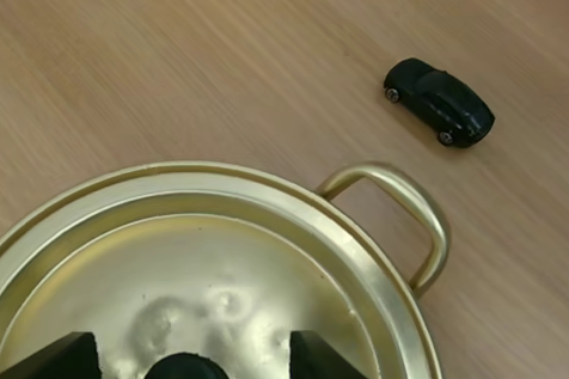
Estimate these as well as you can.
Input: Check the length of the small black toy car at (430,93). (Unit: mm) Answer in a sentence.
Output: It's 66 millimeters long.
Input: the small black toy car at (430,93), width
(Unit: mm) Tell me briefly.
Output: roughly 29 millimeters
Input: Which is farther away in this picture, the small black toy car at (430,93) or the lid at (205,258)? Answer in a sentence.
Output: The more distant is the small black toy car.
